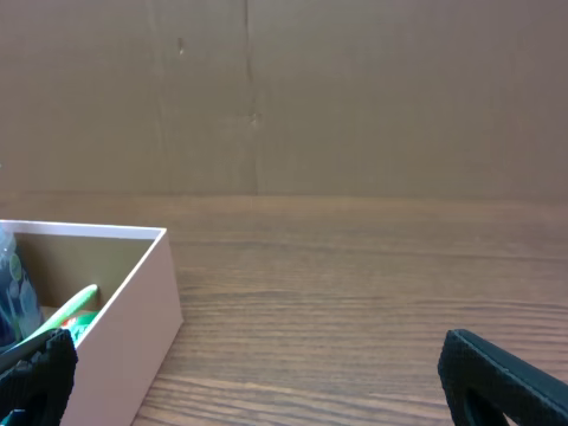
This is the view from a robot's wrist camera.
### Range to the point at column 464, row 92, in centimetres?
54.5 cm

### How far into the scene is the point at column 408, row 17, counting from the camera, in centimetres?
50.8 cm

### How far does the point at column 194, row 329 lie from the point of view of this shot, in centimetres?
35.8 cm

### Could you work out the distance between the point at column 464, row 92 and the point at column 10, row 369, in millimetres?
595 mm

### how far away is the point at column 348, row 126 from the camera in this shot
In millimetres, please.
576 mm

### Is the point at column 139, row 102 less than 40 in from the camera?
yes

